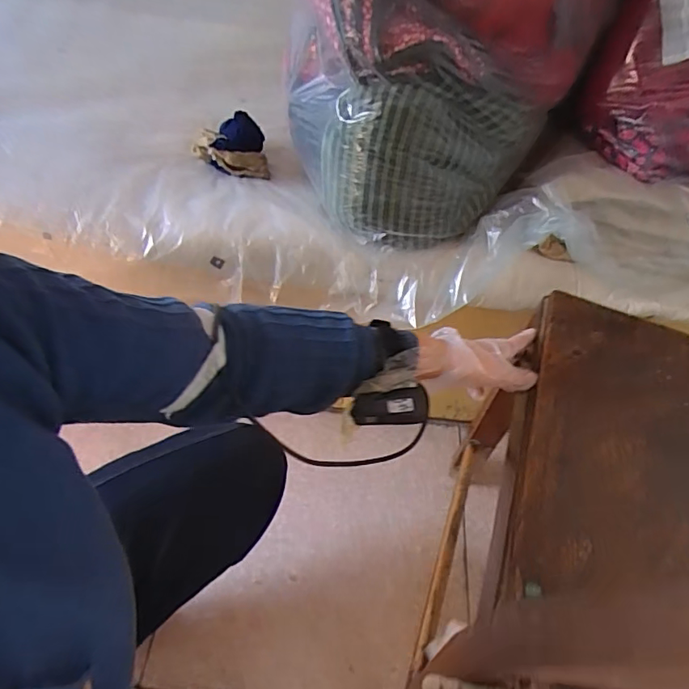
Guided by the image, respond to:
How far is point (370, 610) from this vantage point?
82.9 centimetres

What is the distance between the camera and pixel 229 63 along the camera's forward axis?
1005 mm

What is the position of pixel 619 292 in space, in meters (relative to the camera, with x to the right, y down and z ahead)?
(0.370, -0.070, 0.693)

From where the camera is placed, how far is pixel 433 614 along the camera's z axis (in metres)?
0.694

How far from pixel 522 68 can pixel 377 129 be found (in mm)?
171

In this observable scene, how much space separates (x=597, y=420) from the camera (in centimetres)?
52.4

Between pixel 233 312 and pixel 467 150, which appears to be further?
pixel 467 150

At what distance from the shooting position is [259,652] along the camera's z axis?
791mm

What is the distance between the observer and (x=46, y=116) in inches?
32.39

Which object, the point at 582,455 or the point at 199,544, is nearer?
the point at 582,455

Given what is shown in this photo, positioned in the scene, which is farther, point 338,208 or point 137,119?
point 137,119

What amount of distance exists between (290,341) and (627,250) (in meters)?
0.494

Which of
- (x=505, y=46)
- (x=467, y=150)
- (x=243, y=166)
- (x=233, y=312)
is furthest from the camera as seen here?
(x=243, y=166)

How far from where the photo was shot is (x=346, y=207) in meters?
0.664

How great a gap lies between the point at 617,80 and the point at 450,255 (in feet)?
0.951

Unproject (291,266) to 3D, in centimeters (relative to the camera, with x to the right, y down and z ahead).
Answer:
(-7.1, -10.5, 69.2)

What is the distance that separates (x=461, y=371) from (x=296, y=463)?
0.512 meters

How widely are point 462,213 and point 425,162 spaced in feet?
0.301

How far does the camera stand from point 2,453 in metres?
0.245

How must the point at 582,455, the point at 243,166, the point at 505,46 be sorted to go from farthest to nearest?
the point at 243,166 → the point at 505,46 → the point at 582,455

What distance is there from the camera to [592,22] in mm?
564

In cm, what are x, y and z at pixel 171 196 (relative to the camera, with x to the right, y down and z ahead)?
(-24.9, -21.2, 73.7)

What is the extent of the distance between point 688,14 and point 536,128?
0.179 meters
